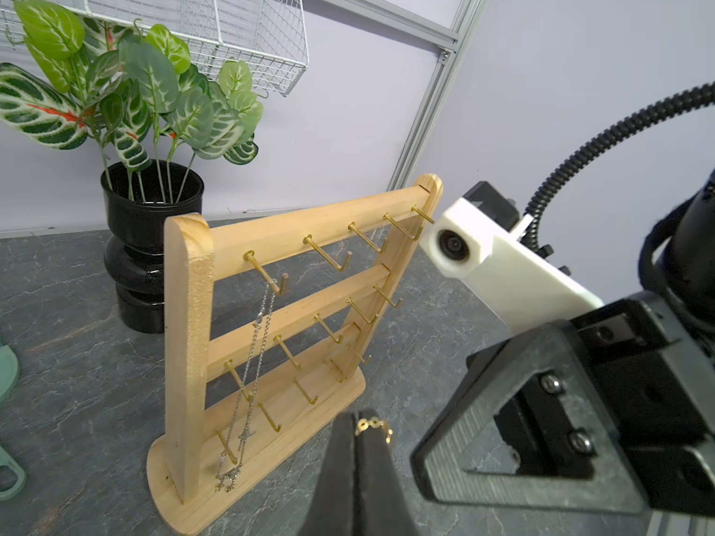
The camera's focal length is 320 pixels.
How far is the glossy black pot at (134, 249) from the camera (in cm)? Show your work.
Real size: about 19.3 cm
Edges: (151, 163), (158, 333)
Size in the image = sqrt((158 - 151)^2 + (333 - 163)^2) = 170 px
Distance from the camera = focal length * real size / size in the image = 320 * 19.3 / 170 = 36.3 cm
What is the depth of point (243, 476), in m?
0.311
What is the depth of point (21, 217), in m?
0.458
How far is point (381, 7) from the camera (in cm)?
56.4
